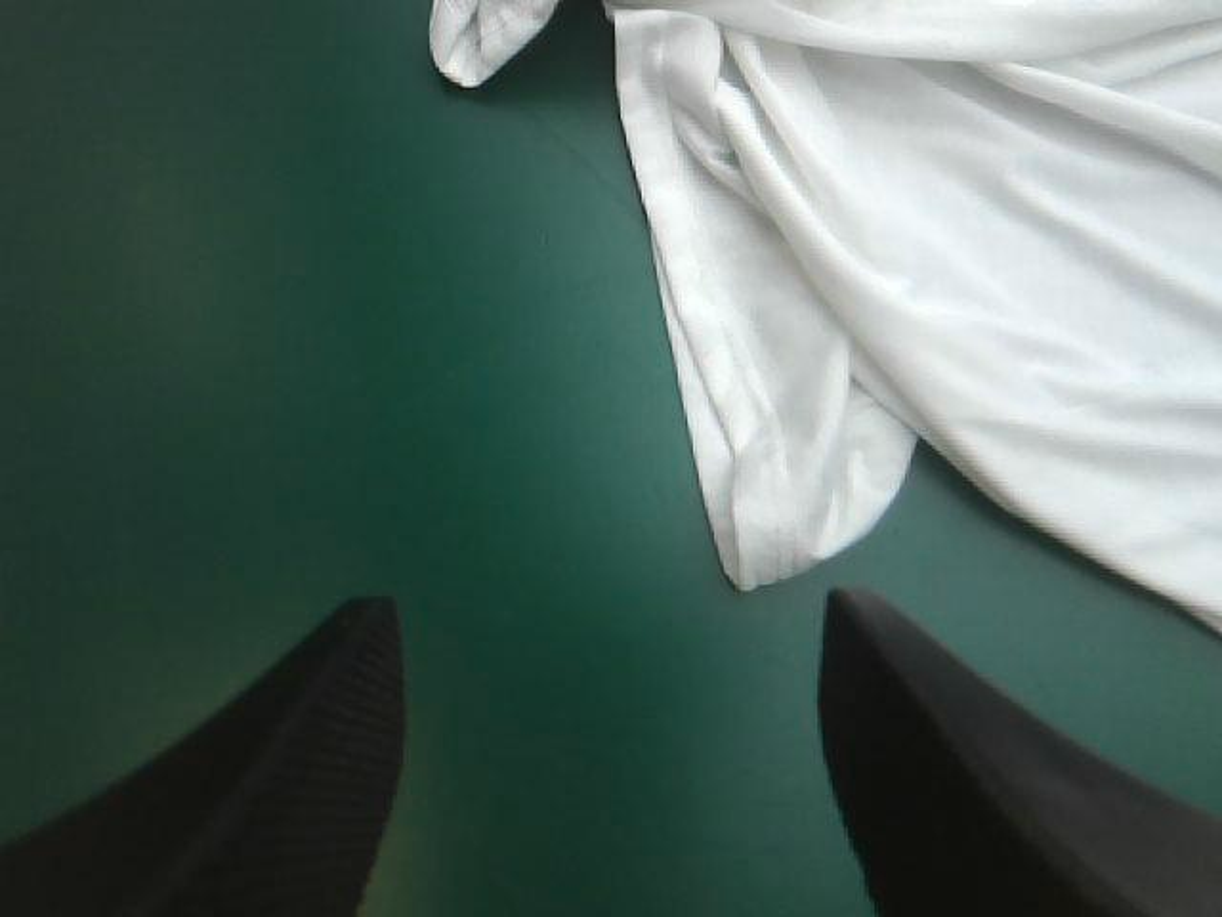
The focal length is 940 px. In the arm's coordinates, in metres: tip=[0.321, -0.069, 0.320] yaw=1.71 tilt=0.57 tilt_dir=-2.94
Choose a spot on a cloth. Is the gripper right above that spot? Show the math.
Cloth: at (936, 214)
Where the gripper would land: (634, 625)
Error right in the picture ≈ 0.124 m
Error up in the picture ≈ 0.156 m
Picture right, in the arm's axes = (cos(yaw), sin(yaw)) = (cos(1.71), sin(1.71)) = (-0.139, 0.990)
Picture up, in the arm's axes = (-sin(yaw), cos(yaw)) = (-0.990, -0.139)
Move = error right · picture right + error up · picture up = 0.124 · (-0.139, 0.990) + 0.156 · (-0.990, -0.139) = (-0.172, 0.101) m
New position = tip + move = (0.321, -0.069) + (-0.172, 0.101) = (0.149, 0.032) m
Distance to move = √((-0.172)² + 0.101²) = 0.199 m
Lined up (within 0.02 m)? 0.199 ≥ 0.02, so no
